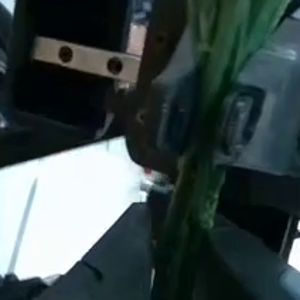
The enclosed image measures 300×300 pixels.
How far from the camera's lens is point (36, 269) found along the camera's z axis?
3.08 m

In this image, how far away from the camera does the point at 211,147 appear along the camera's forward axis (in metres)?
0.09

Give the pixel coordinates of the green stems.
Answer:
(207, 130)

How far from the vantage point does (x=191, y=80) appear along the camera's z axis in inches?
3.37

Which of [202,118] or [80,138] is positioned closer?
[202,118]

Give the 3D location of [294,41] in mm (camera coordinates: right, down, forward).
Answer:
(36, -27, 116)

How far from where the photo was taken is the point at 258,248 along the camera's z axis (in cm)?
8.3

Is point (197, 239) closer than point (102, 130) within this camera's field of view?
Yes

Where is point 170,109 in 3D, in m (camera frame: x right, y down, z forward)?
(0.004, -0.007, 0.082)

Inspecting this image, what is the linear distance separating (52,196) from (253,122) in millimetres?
3772

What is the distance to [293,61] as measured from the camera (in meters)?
0.11

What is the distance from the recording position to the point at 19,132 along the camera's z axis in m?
0.47

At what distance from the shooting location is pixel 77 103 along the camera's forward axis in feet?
0.61

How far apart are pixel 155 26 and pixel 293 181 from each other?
6.3cm

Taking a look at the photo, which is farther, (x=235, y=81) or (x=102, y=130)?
(x=102, y=130)

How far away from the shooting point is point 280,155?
0.373ft
